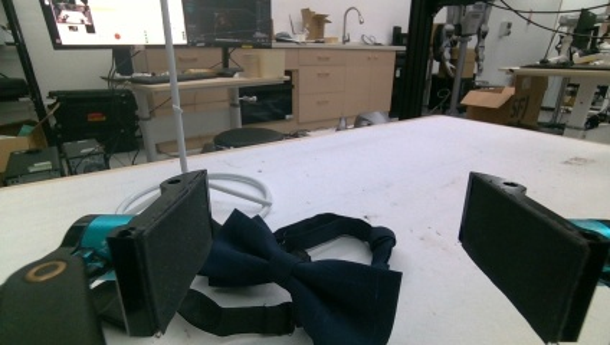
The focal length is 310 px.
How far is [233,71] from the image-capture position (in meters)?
1.698

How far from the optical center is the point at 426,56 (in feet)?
4.784

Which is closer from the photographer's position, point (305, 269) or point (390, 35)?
point (305, 269)

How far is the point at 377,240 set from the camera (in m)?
0.212

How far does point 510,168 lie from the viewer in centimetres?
39.3

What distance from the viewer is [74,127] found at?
7.448 feet

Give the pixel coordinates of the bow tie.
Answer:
(301,276)

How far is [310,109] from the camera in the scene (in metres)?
3.131

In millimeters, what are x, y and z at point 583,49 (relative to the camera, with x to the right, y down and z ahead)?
(1820, -805, 2031)

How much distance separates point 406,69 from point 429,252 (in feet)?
4.818

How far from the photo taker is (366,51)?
328.3 cm

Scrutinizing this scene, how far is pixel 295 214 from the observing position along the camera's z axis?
278mm

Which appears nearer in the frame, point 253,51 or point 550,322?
point 550,322

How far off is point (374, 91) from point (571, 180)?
10.943 feet

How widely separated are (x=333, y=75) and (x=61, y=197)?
306.7 centimetres

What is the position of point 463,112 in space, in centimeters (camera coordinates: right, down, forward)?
(189.0, -71.1, 370.5)

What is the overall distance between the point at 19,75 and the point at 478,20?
416.6cm
